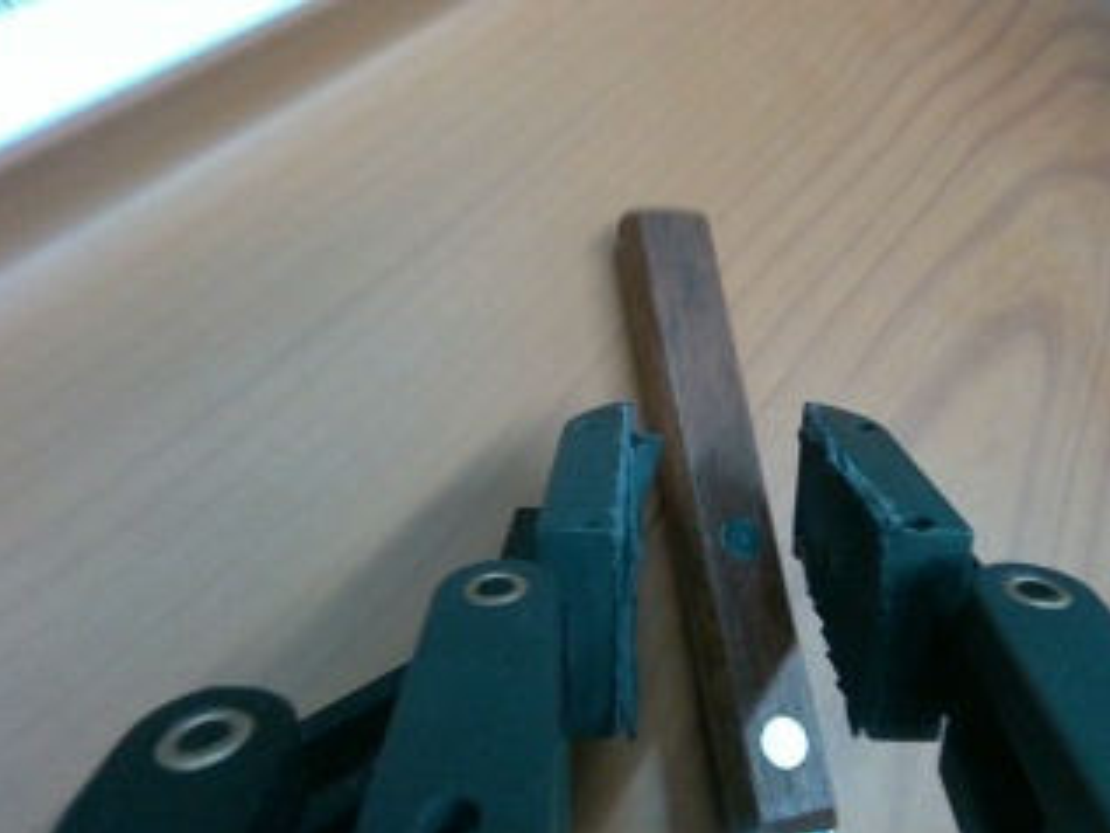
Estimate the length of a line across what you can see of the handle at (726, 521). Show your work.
Physical size ≈ 1.3 cm
Edges: (669, 532), (768, 513)
Size in pixels = √((768 − 669)² + (532 − 513)²) = 101 px
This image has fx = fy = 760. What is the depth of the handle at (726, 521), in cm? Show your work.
Distance = focal length × physical size / size in pixels = 760 × 1.3 / 101 = 9.8 cm
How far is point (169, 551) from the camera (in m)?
0.093
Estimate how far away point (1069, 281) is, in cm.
17.9
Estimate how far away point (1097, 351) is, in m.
0.171
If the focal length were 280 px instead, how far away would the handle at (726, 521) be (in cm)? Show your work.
Distance = focal length × physical size / size in pixels = 280 × 1.3 / 101 = 3.6 cm
